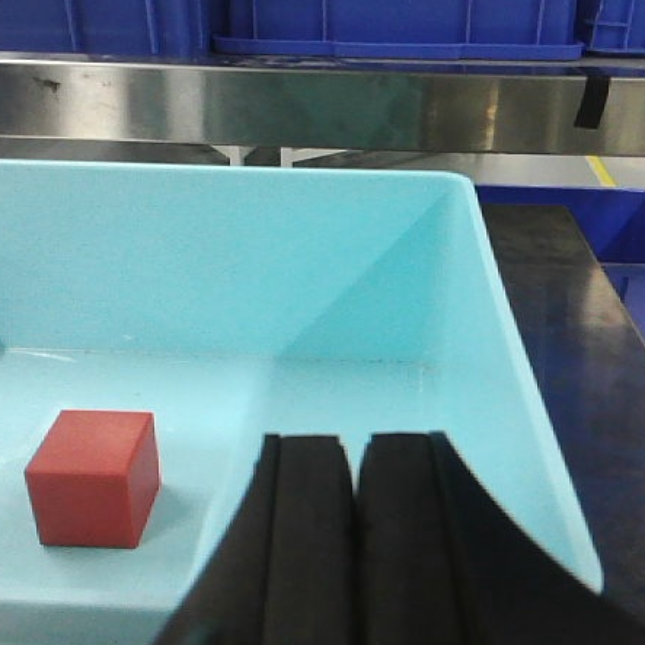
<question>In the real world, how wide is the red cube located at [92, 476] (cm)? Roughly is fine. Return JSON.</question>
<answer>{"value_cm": 5}</answer>
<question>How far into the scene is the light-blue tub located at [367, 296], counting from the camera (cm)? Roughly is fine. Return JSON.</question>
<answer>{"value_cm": 36}</answer>
